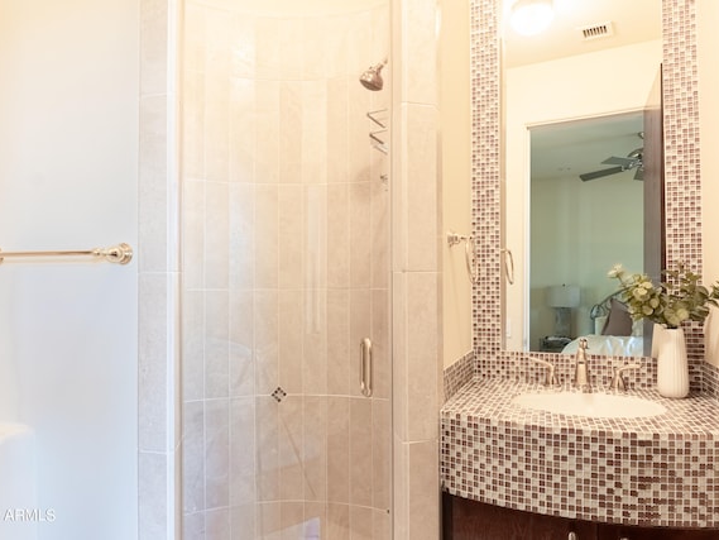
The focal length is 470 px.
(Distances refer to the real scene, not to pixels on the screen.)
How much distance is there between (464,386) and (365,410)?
39cm

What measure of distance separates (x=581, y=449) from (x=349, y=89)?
1535 mm

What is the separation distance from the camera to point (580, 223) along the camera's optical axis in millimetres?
1823

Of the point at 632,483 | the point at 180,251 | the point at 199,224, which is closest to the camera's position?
the point at 632,483

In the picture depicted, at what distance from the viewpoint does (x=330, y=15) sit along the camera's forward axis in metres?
1.96

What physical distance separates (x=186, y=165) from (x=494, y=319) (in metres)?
1.30

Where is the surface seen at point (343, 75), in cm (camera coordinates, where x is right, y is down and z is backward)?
(-7, -81, -194)

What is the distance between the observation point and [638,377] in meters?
1.72

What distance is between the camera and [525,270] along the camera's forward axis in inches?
74.6

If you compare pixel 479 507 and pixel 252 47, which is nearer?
pixel 479 507

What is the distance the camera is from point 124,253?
1.40 meters

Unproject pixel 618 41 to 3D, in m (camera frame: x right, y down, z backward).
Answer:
(1.00, -0.88, -1.79)

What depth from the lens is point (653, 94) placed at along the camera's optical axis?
1.73m

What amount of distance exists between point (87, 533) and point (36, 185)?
3.55 feet

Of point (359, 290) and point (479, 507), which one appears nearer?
point (479, 507)

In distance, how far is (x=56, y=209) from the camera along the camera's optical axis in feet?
4.89

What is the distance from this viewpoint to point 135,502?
4.50ft

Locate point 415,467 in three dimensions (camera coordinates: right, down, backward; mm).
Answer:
(159, 563, -1334)

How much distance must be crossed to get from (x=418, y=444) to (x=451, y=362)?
333 mm

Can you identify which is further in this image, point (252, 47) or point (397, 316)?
point (252, 47)

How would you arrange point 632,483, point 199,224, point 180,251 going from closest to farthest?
1. point 632,483
2. point 180,251
3. point 199,224

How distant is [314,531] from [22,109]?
6.13 feet

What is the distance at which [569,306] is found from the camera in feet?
6.02
